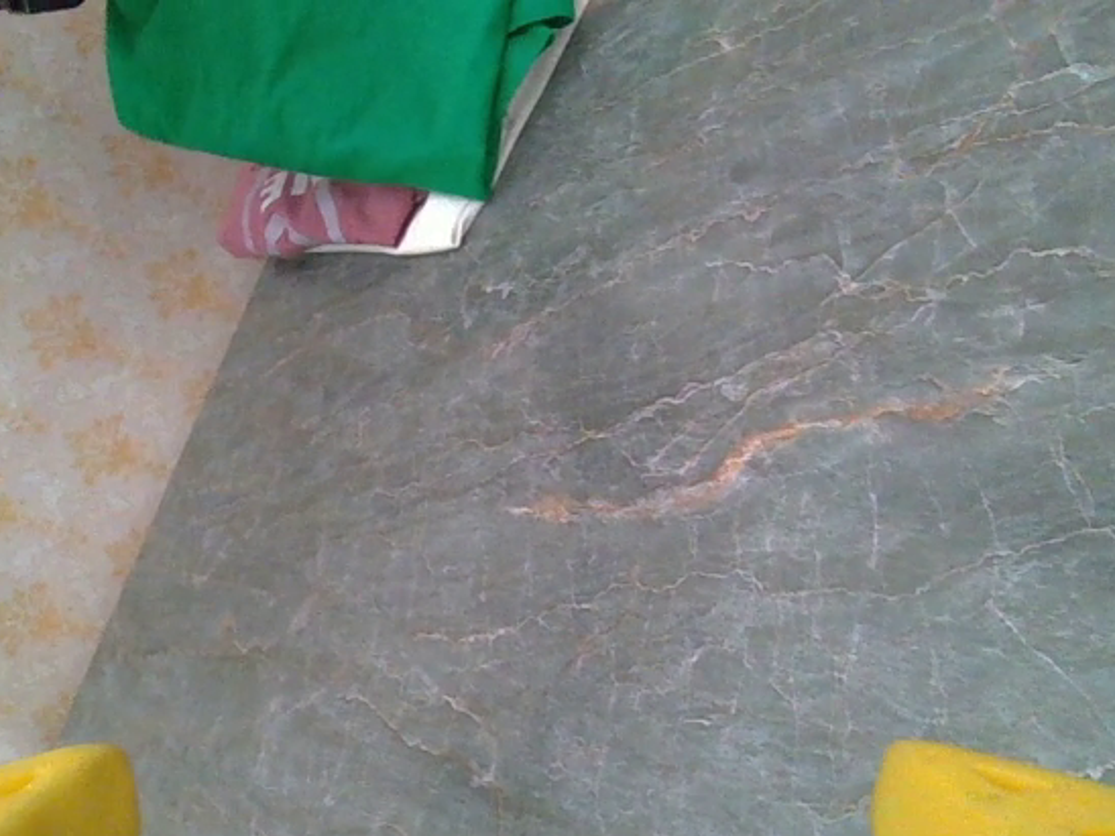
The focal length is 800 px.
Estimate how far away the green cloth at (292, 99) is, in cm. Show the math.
True span: about 21.2 cm
Endpoints: (114, 99), (509, 99)
Span in pixels = 509 - 114 = 395 px
Distance = focal length * true span / span in pixels = 800 * 21.2 / 395 = 42.9 cm
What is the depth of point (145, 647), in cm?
51.9
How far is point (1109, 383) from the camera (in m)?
0.19
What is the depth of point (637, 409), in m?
0.29
